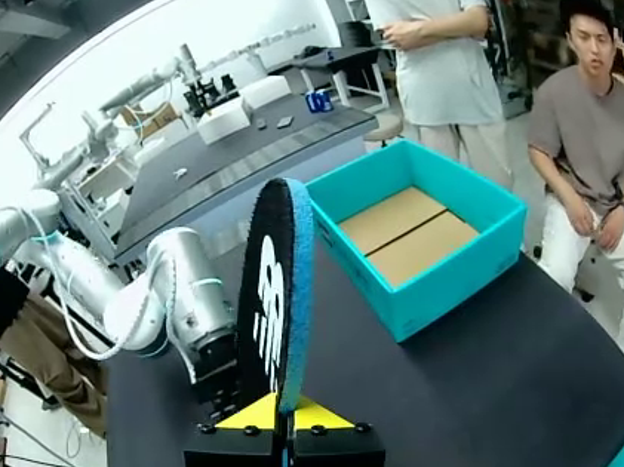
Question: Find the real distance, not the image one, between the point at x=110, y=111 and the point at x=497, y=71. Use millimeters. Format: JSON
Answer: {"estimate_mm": 3257}

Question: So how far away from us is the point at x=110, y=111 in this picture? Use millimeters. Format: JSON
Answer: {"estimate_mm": 1136}

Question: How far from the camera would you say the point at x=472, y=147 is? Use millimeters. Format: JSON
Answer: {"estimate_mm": 1066}

